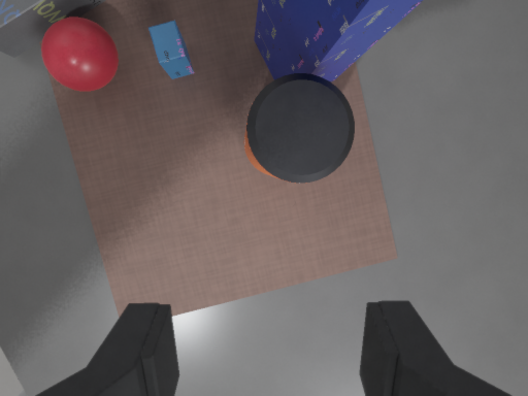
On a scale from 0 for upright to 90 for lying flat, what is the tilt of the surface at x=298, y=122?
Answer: ~90°
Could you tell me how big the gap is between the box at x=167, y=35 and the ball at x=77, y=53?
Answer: ~0.030 m
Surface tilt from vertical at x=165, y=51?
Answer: ~90°
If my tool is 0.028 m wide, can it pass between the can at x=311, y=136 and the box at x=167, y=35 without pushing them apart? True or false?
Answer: true
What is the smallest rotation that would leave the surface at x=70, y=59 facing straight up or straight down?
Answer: ~21°
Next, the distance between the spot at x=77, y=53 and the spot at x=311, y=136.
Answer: ~0.175 m
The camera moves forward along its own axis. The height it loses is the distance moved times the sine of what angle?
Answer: ~84°
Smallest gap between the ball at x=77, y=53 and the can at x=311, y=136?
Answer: ~0.104 m
